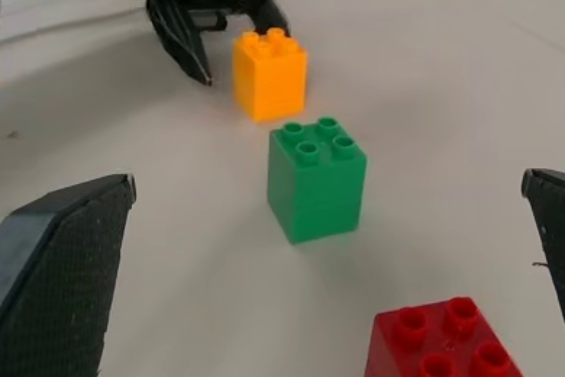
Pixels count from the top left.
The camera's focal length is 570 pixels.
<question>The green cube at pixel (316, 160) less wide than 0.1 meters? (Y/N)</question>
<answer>Y.</answer>
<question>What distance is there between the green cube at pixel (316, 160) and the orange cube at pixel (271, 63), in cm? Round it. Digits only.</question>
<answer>10</answer>
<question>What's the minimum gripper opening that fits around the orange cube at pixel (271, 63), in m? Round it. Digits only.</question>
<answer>0.04</answer>
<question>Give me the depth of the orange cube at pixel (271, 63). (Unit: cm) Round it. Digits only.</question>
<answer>30</answer>
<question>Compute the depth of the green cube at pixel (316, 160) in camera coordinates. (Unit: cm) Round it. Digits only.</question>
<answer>22</answer>
